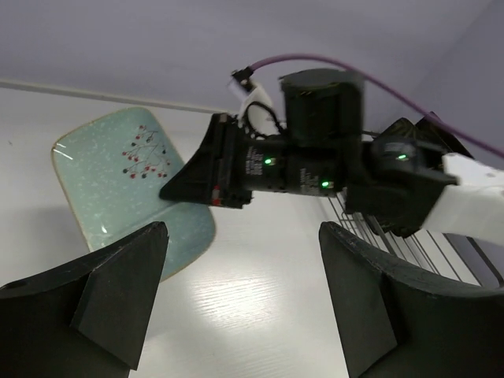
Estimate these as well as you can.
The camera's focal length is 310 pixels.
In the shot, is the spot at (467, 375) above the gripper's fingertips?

no

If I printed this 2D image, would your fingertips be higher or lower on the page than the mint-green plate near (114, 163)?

lower

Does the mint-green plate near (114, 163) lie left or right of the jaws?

left

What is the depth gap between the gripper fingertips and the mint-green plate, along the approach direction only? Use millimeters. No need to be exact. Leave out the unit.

171

